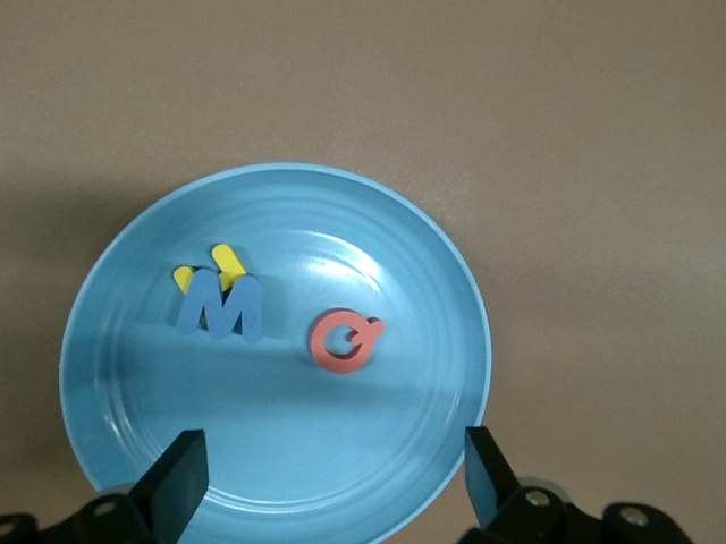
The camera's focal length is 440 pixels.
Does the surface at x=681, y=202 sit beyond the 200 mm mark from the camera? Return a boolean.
true
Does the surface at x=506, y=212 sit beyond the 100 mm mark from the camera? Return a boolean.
true
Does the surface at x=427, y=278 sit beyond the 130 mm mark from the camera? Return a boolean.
true
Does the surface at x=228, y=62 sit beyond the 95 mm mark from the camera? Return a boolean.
true
